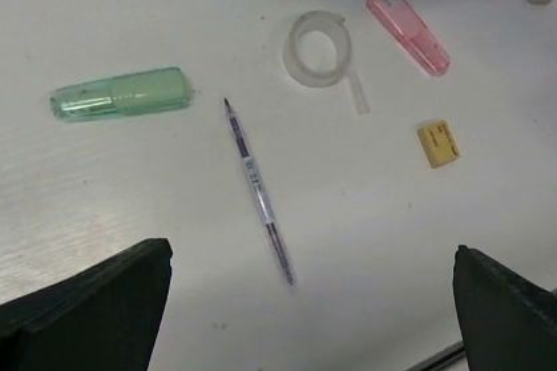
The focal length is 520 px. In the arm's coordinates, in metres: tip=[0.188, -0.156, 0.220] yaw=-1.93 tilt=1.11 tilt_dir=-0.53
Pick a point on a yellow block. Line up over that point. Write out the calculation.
Yellow block: at (438, 142)
Where the gripper would land: (215, 279)
Offset right in the image ≈ 0.161 m
Offset up in the image ≈ 0.107 m
Image right, in the arm's axes = (cos(yaw), sin(yaw)) = (cos(-1.93), sin(-1.93)) = (-0.352, -0.936)
Image up, in the arm's axes = (-sin(yaw), cos(yaw)) = (0.936, -0.352)
Move = offset right * image right + offset up * image up = 0.161 * (-0.352, -0.936) + 0.107 * (0.936, -0.352) = (0.043, -0.188) m
New position = tip + move = (0.188, -0.156) + (0.043, -0.188) = (0.231, -0.344) m
Distance to move = sqrt(0.043^2 + (-0.188)^2) = 0.193 m
Lined up already (within 0.02 m)? 0.193 >= 0.02, so no
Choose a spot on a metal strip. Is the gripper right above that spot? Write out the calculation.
Metal strip: at (436, 365)
Where the gripper would land: (215, 279)
Offset right in the image ≈ 0.164 m
Offset up in the image ≈ -0.059 m
Image right, in the arm's axes = (cos(yaw), sin(yaw)) = (cos(-1.93), sin(-1.93)) = (-0.352, -0.936)
Image up, in the arm's axes = (-sin(yaw), cos(yaw)) = (0.936, -0.352)
Move = offset right * image right + offset up * image up = 0.164 * (-0.352, -0.936) + (-0.059) * (0.936, -0.352) = (-0.113, -0.133) m
New position = tip + move = (0.188, -0.156) + (-0.113, -0.133) = (0.075, -0.289) m
Distance to move = sqrt((-0.113)^2 + (-0.133)^2) = 0.175 m
Lined up (within 0.02 m)? 0.175 >= 0.02, so no
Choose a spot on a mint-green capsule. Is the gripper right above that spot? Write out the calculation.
Mint-green capsule: at (118, 93)
Where the gripper would land: (215, 279)
Offset right in the image ≈ -0.069 m
Offset up in the image ≈ 0.116 m
Image right, in the arm's axes = (cos(yaw), sin(yaw)) = (cos(-1.93), sin(-1.93)) = (-0.352, -0.936)
Image up, in the arm's axes = (-sin(yaw), cos(yaw)) = (0.936, -0.352)
Move = offset right * image right + offset up * image up = -0.069 * (-0.352, -0.936) + 0.116 * (0.936, -0.352) = (0.133, 0.024) m
New position = tip + move = (0.188, -0.156) + (0.133, 0.024) = (0.321, -0.132) m
Distance to move = sqrt(0.133^2 + 0.024^2) = 0.135 m
Lined up (within 0.02 m)? 0.135 >= 0.02, so no
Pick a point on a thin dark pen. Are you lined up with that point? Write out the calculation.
Thin dark pen: at (258, 192)
Where the gripper would land: (215, 279)
Offset right in the image ≈ 0.025 m
Offset up in the image ≈ 0.061 m
Image right, in the arm's axes = (cos(yaw), sin(yaw)) = (cos(-1.93), sin(-1.93)) = (-0.352, -0.936)
Image up, in the arm's axes = (-sin(yaw), cos(yaw)) = (0.936, -0.352)
Move = offset right * image right + offset up * image up = 0.025 * (-0.352, -0.936) + 0.061 * (0.936, -0.352) = (0.048, -0.045) m
New position = tip + move = (0.188, -0.156) + (0.048, -0.045) = (0.236, -0.201) m
Distance to move = sqrt(0.048^2 + (-0.045)^2) = 0.066 m
Lined up (within 0.02 m)? 0.066 >= 0.02, so no
